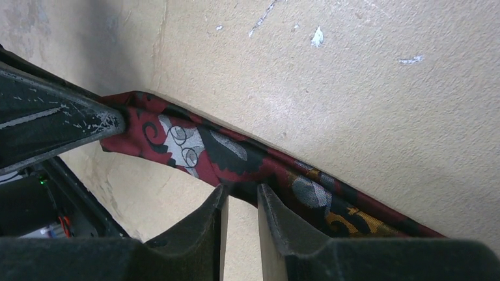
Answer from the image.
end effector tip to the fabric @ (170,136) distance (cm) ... 5.7
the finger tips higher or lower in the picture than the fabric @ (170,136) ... lower
